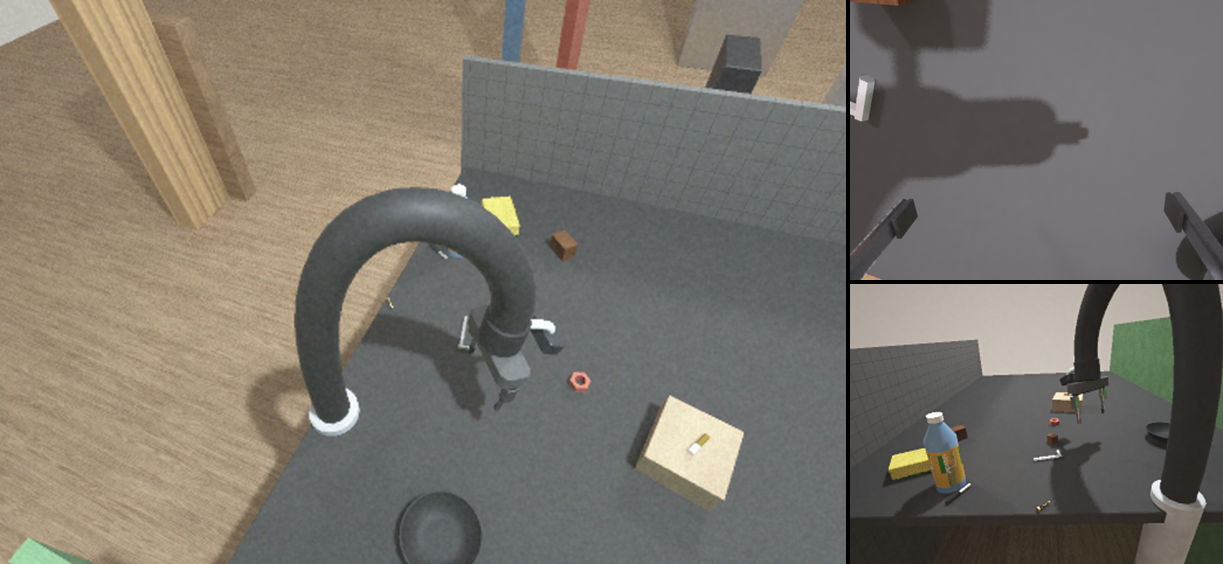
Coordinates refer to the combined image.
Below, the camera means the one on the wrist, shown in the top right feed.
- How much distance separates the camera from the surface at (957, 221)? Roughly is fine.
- 26 centimetres
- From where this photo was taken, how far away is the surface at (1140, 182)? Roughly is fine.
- 22 centimetres
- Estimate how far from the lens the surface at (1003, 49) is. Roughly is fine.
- 17 centimetres
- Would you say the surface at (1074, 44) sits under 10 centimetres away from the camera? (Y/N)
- N
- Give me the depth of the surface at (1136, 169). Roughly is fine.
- 22 centimetres
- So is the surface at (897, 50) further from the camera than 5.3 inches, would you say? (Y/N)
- Y
